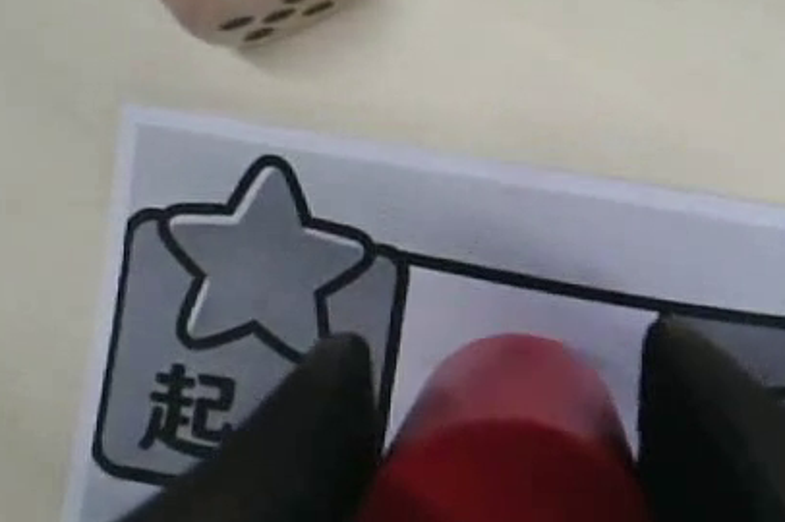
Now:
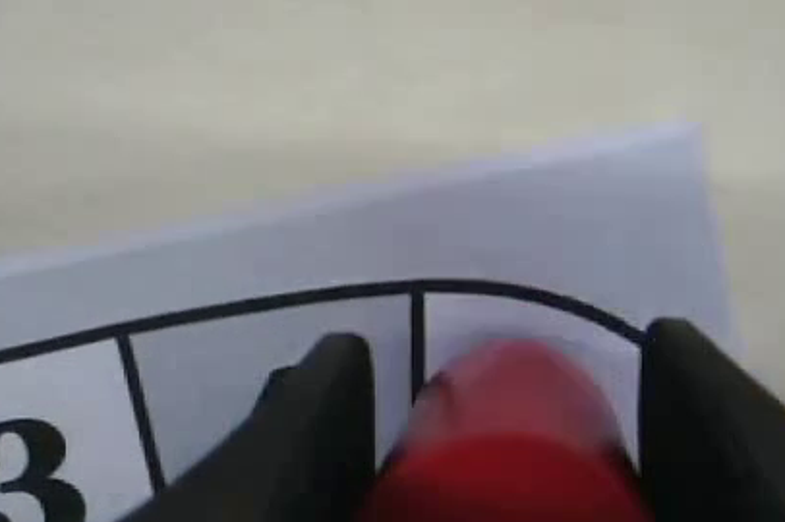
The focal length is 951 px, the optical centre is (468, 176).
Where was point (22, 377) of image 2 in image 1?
out of view
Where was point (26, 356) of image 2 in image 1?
out of view
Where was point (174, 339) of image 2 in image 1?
out of view
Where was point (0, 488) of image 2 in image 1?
out of view
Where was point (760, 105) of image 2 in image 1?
out of view
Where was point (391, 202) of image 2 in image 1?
out of view
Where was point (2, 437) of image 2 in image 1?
out of view
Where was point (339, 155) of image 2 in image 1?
out of view
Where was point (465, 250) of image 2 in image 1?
out of view
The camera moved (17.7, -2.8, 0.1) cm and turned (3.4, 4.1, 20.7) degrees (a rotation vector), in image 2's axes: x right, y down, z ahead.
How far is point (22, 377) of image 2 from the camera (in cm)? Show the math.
Same point in image 1: out of view, so can't triangulate
Depth ≈ 16.3 cm
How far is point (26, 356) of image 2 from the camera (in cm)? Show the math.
Same point in image 1: out of view, so can't triangulate
Depth ≈ 16.3 cm
